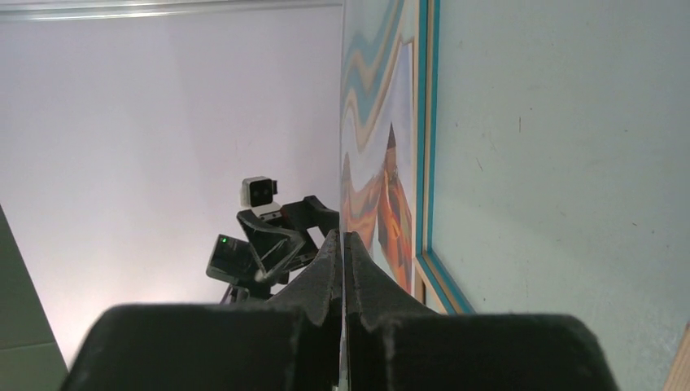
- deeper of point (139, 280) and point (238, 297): Point (139, 280).
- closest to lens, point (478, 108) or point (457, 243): Point (478, 108).
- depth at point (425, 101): 40 cm.
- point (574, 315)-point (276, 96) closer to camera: Point (574, 315).
